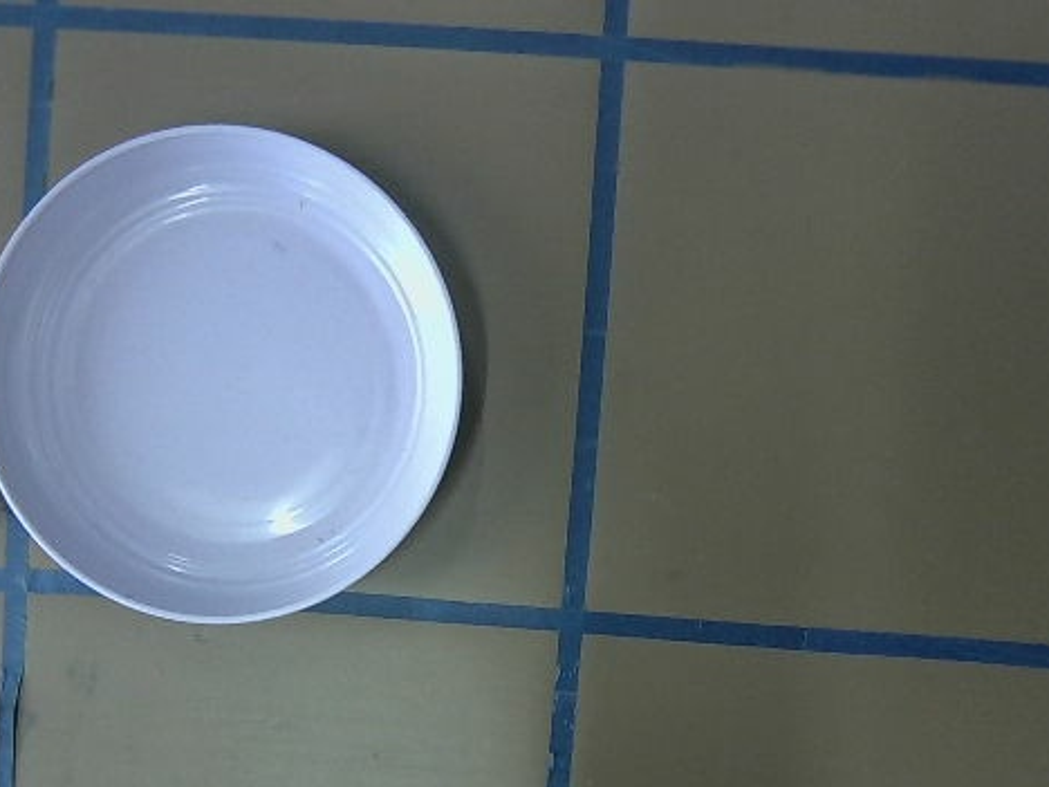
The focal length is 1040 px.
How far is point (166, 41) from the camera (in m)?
0.43
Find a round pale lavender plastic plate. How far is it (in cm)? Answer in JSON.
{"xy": [218, 364], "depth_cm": 43.5}
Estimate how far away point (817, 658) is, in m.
0.43
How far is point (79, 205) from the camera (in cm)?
41.6
